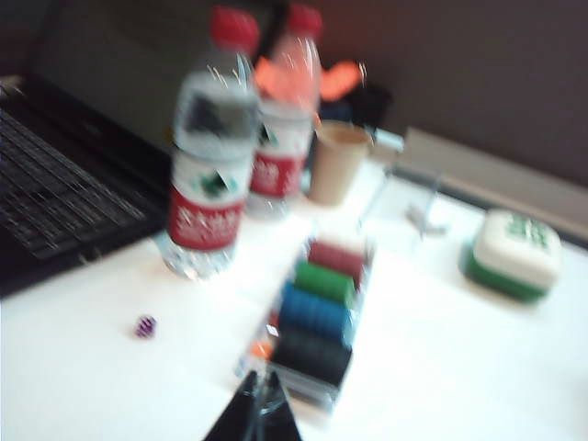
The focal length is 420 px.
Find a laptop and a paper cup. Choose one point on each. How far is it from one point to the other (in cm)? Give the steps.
Laptop: at (86, 110), depth ≈ 51.4 cm
Paper cup: at (344, 144), depth ≈ 54.3 cm
Difference across the image ≈ 32.0 cm
Depth difference = 54.3 - 51.4 = 2.9 cm
Distance = sqrt(difference across the image^2 + depth difference^2) = sqrt(32.0^2 + 2.9^2) = 32.1 cm
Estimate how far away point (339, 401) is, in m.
0.309
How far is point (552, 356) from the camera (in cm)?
39.3
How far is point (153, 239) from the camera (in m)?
0.420
